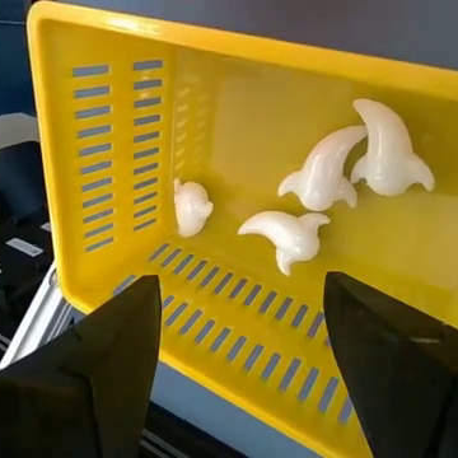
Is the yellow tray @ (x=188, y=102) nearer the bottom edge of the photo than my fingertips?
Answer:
No.
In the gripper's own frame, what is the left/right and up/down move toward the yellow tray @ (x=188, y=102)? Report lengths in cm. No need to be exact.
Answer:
The gripper should go 2 cm left and 4 cm up.
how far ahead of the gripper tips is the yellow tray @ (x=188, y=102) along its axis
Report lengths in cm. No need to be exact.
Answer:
8 cm along the approach axis.
